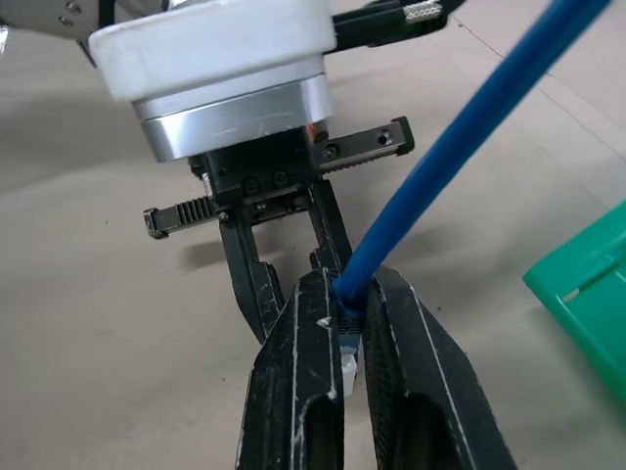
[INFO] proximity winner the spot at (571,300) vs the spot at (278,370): The spot at (278,370).
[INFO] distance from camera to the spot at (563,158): 8 inches.
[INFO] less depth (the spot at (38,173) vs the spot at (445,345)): The spot at (445,345).
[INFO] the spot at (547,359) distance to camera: 6 inches.
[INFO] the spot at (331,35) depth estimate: 3 inches.
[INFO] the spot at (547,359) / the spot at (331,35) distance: 5 inches.
